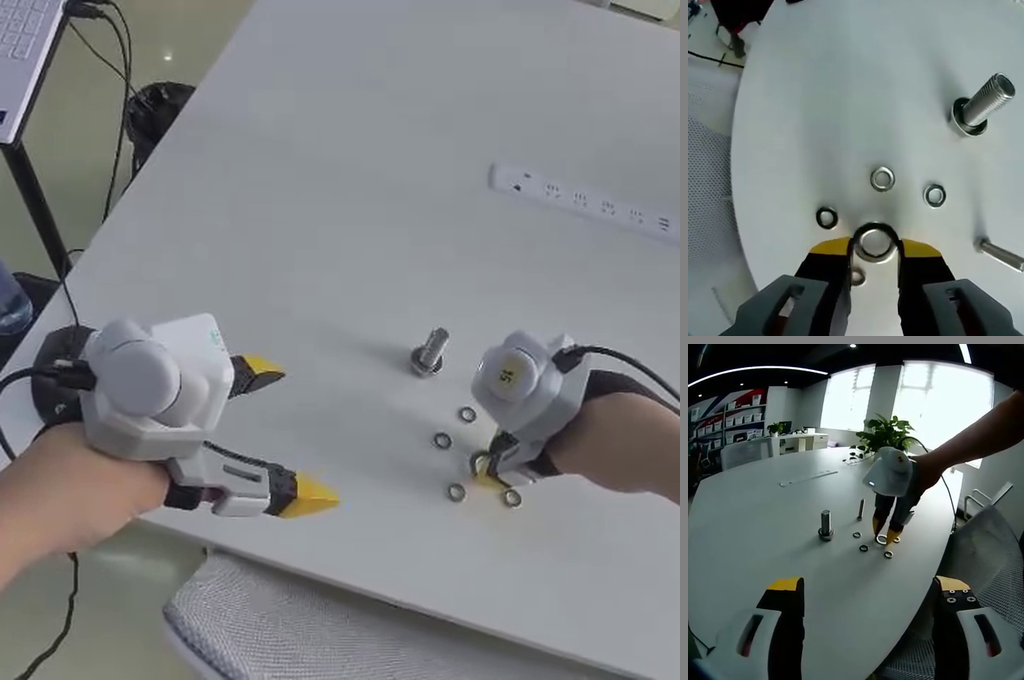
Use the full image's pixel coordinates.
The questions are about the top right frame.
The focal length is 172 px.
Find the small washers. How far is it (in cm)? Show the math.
Position in the image: (882, 178)
Edges: (873, 170), (891, 188)
Span in the image = sqrt((891 - 873)^2 + (188 - 170)^2) = 25 px
Physical span: about 1.9 cm
Depth = focal length * physical span / span in the image = 172 * 1.9 / 25 = 13.1 cm
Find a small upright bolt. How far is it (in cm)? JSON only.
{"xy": [1002, 255], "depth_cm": 7.9}
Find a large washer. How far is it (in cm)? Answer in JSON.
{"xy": [875, 227], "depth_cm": 12.2}
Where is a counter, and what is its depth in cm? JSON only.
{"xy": [848, 64], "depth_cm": 14.8}
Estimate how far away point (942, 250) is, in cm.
11.8
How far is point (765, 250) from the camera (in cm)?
12.8
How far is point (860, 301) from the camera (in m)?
0.12
